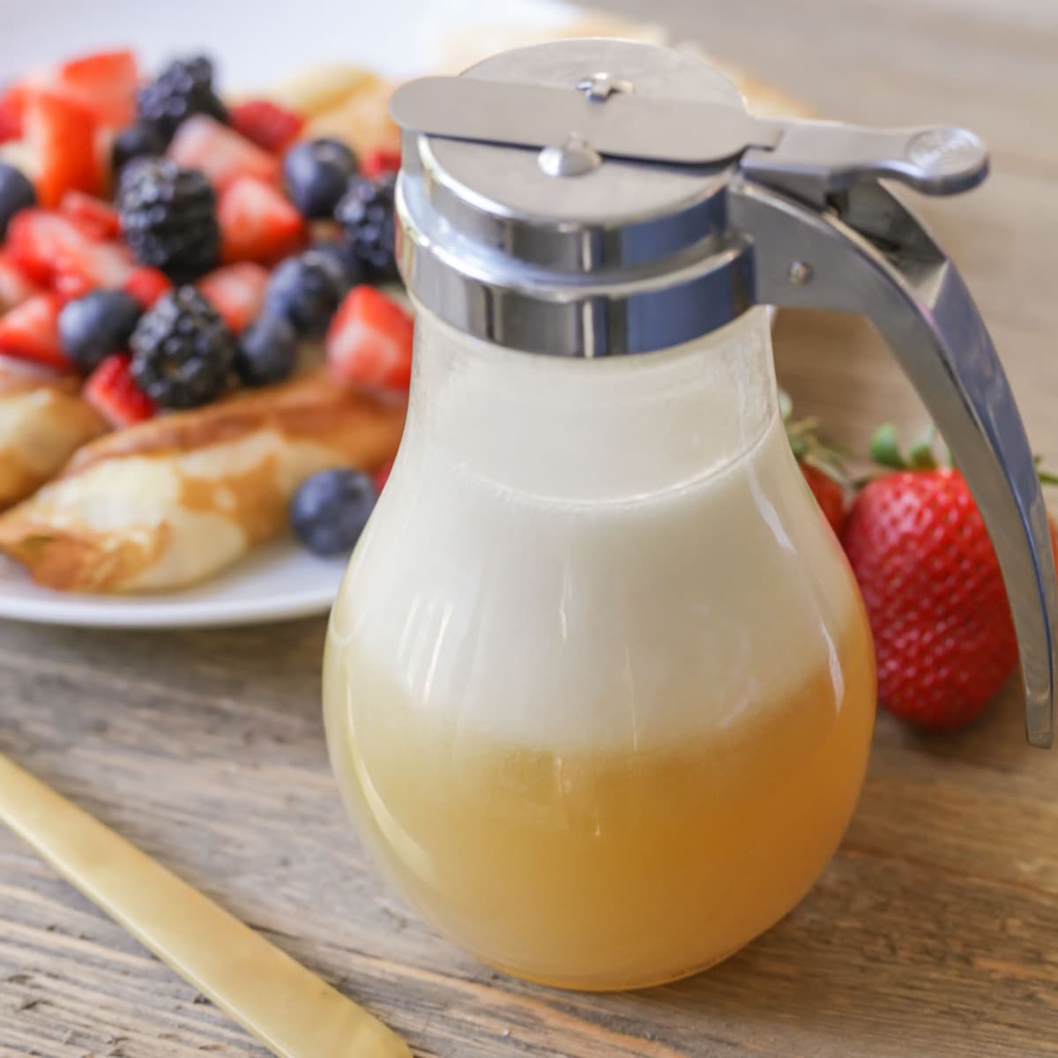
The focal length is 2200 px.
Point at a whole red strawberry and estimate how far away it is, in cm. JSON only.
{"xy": [931, 594], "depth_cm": 35.2}
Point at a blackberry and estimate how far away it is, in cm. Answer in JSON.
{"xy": [169, 218], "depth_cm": 44.5}
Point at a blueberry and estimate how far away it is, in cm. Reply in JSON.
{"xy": [332, 510], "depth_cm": 39.7}
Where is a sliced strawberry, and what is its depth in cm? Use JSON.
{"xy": [60, 145], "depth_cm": 47.5}
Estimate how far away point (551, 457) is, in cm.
27.9
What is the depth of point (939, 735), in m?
0.36
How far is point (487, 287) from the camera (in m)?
0.26
